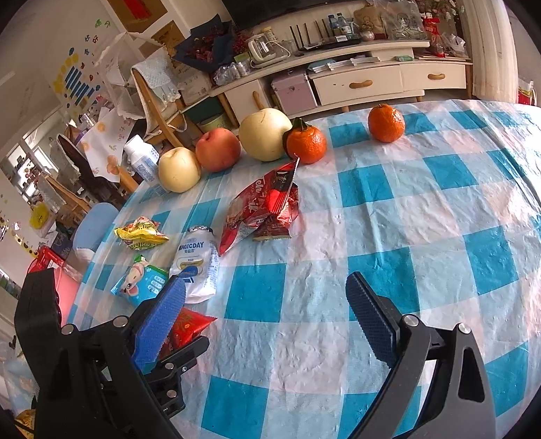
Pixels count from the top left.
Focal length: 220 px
- Compute the depth of the point at x=160, y=284 in camera coordinates. (in cm) Tell me briefly.
- 21.4 cm from the camera.
- Am I right that the point at x=433, y=297 is closer to the camera than the point at x=239, y=222, or not?
- yes
- Find the distance between the point at x=381, y=349 and the camera. (in cm) Tell me briefly.
- 6.6 cm.
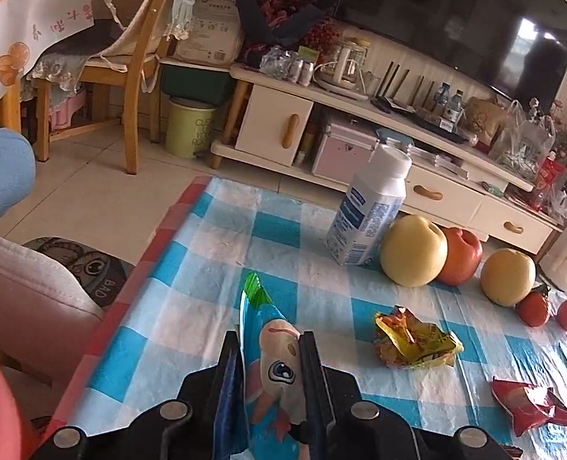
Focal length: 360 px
- Compute the depth of the point at x=237, y=161 in camera coordinates. (in cm) Tell me briefly.
- 155.7 cm from the camera.
- Am I right that the point at x=201, y=436 is closer to the camera than the point at x=485, y=142, or not?
- yes
- Find the distance between the point at x=465, y=75 and the camera. (in cm) Tell me briefly.
- 141.6 cm.
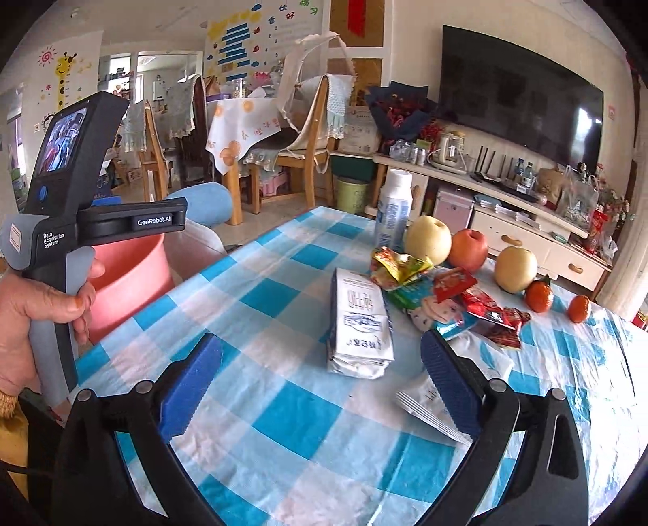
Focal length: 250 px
- Compute the depth of the point at x=145, y=121 in camera coordinates. (in cm) Tell me briefly.
- 113.7 cm from the camera.
- Am I right that the point at x=422, y=440 is closer to the camera than the point at x=112, y=291, or not?
- yes
- Find the distance between the point at x=168, y=394 and the camera. (in cm) Tell me briefly.
- 6.2 cm.
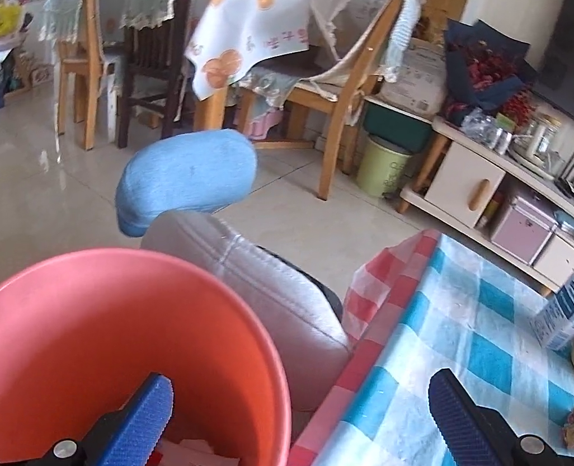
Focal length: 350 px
- Compute the depth of the point at x=442, y=195 in camera coordinates. (in cm) Tell me briefly.
- 131.0 cm from the camera.
- Am I right that the point at x=278, y=20 is closer to the camera than the point at x=106, y=36, or not?
- yes
- Find the distance between the point at x=468, y=424 and the camera. (in cm) Tell me briefly.
- 7.2 cm.
